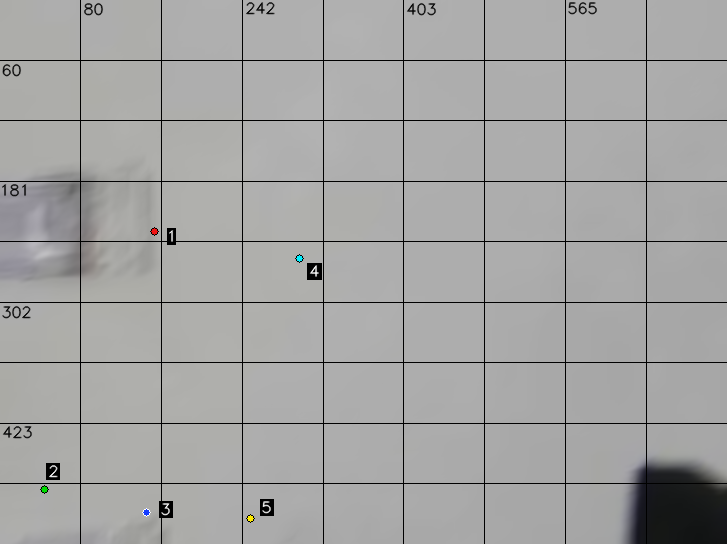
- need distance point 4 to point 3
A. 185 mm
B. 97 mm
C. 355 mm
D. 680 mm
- B.
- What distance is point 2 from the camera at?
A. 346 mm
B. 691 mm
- A.
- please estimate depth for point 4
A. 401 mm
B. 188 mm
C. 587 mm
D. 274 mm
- A.
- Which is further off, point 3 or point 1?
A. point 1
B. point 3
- A.
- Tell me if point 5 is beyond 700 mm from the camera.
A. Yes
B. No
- B.
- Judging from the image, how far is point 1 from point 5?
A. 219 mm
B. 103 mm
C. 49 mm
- B.
